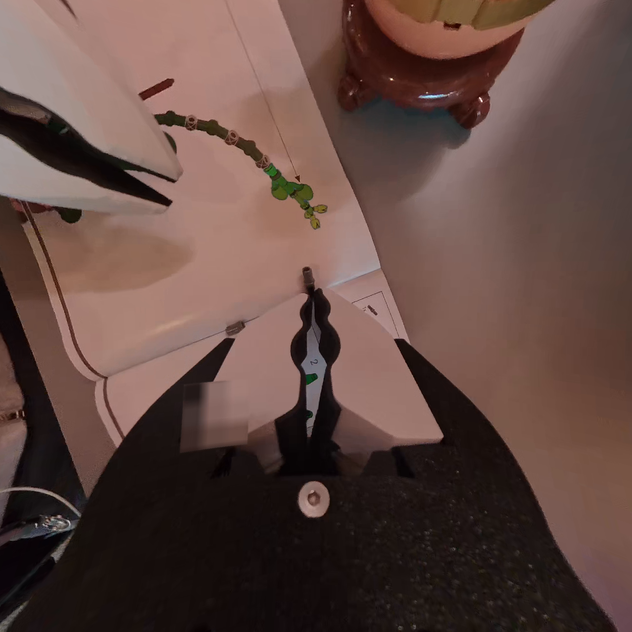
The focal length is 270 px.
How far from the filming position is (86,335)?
0.499 ft

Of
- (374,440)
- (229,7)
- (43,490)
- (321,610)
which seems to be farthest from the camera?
(43,490)

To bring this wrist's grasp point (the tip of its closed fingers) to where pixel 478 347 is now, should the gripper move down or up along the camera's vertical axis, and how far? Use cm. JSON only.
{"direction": "down", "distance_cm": 2.7}

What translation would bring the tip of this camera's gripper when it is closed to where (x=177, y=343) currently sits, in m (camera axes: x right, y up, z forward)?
(-0.078, -0.026, 0.008)

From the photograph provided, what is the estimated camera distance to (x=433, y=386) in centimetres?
7.7

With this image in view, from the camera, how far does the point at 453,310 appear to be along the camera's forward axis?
0.144m

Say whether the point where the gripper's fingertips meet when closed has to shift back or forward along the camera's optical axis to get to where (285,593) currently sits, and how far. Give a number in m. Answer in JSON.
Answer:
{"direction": "back", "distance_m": 0.104}

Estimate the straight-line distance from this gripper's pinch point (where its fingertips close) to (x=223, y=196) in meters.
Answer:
0.074

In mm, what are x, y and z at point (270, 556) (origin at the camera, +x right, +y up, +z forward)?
(-7, -39, 43)

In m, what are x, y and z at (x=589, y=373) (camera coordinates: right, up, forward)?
(0.147, -0.031, 0.142)

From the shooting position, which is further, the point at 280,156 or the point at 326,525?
the point at 280,156

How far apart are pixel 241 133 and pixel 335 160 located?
5.3 centimetres

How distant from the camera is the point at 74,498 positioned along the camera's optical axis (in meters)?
0.278

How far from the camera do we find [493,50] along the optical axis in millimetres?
110

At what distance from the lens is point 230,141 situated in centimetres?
14.2

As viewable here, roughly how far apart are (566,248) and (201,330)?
20.1cm

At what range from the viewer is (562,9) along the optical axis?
132 millimetres

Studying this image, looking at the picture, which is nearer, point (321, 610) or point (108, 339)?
point (321, 610)

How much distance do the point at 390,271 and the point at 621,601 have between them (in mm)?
227

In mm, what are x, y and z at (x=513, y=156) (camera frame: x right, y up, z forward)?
(102, 82, 137)

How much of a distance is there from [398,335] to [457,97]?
0.367 ft

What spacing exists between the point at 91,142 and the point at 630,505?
295 millimetres

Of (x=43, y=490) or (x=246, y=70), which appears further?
(x=43, y=490)

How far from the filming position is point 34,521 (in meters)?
0.257

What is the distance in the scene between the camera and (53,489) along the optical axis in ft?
0.838

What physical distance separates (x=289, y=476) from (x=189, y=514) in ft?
0.391

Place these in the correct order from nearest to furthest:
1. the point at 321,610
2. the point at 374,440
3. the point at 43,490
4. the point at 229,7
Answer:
the point at 321,610, the point at 374,440, the point at 229,7, the point at 43,490
